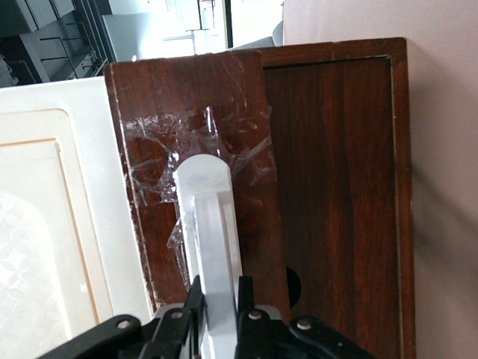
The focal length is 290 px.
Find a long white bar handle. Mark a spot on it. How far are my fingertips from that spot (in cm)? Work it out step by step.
Where the fingertips would meet: pixel (219, 276), depth ≈ 16.3 cm
Long white bar handle: pixel (211, 217), depth ≈ 14.0 cm
Ahead = object depth - fingertip depth = 14.0 - 16.3 = -2.3 cm
Right of the fingertips ≈ -0.2 cm
Down from the fingertips ≈ -3.6 cm
Total distance = √(ahead² + right² + down²) = √((-2.3)² + (-0.2)² + (-3.6)²) = 4.3 cm
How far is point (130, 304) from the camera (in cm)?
22.0
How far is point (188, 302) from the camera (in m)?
0.13
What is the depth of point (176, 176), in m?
0.15
